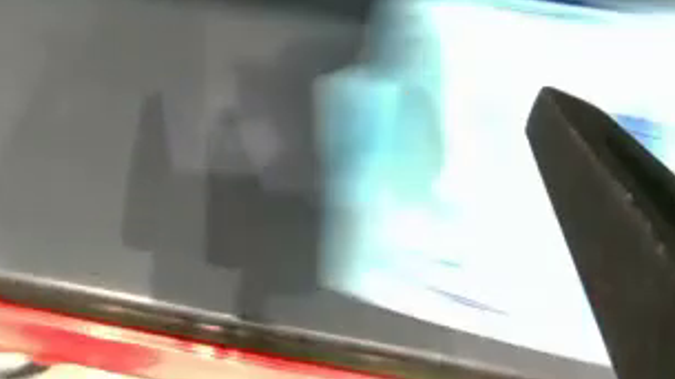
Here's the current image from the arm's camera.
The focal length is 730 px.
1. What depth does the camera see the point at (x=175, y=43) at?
30.2cm
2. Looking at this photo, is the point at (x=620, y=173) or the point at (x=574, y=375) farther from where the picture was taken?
The point at (x=574, y=375)
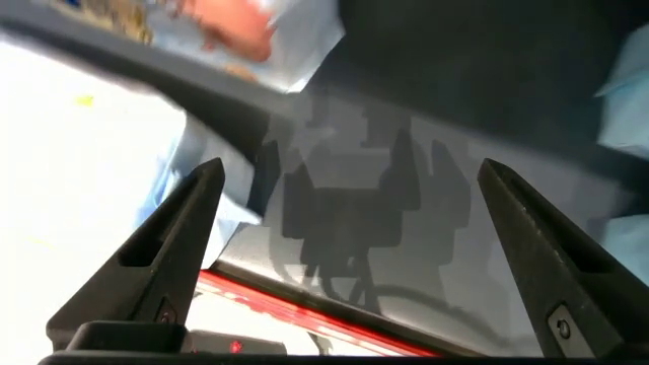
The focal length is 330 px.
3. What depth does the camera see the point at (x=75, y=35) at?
21.9cm
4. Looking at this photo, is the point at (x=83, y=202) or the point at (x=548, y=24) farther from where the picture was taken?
The point at (x=548, y=24)
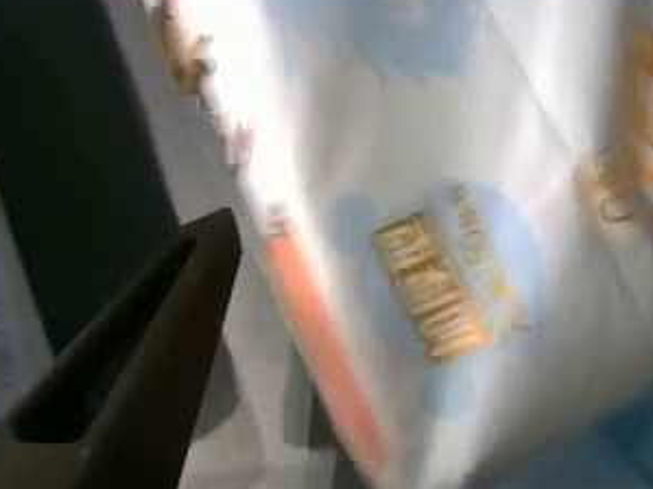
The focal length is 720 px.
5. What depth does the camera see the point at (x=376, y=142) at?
8.4cm
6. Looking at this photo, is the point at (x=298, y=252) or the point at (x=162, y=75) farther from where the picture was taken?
The point at (x=162, y=75)
